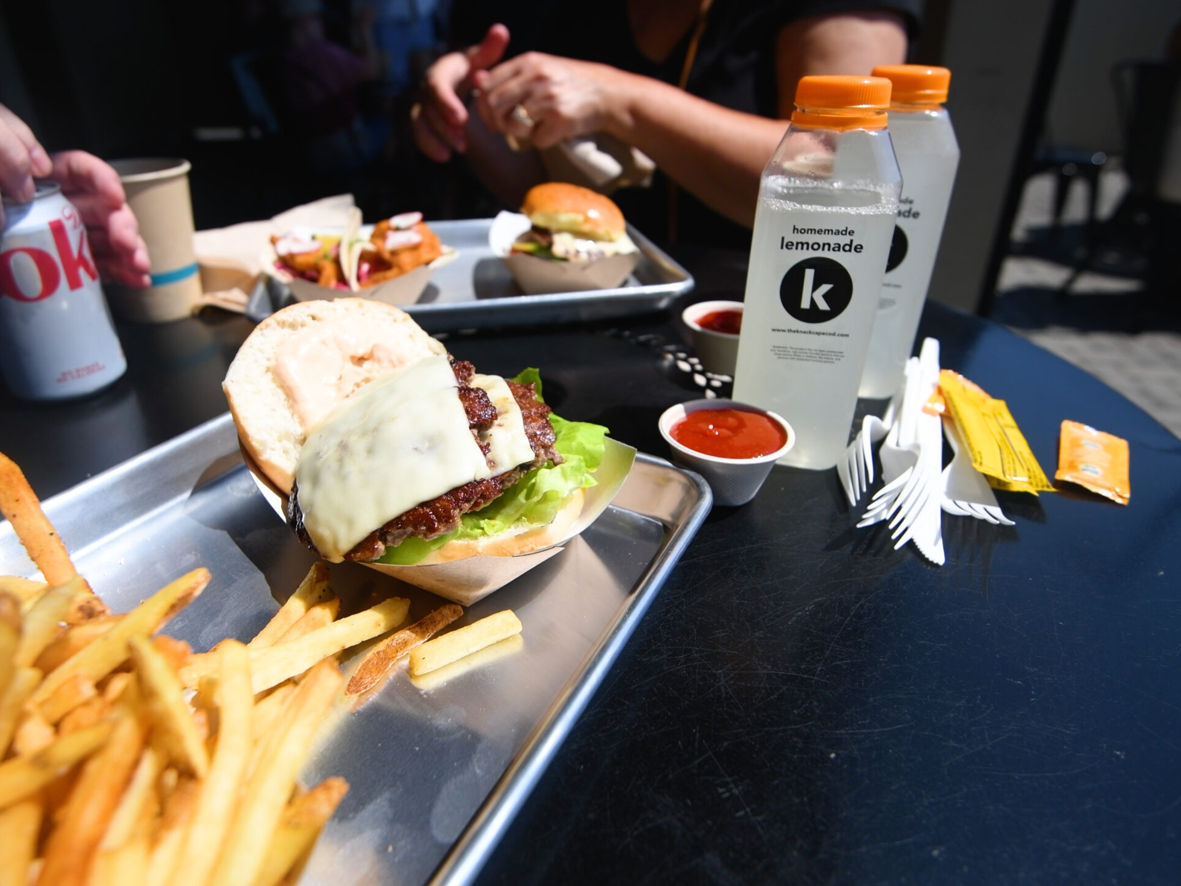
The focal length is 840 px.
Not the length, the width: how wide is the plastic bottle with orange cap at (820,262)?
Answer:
56 mm
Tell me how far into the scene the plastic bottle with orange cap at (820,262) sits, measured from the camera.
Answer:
359 mm
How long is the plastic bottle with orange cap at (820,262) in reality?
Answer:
169 mm
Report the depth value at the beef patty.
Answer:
312 mm
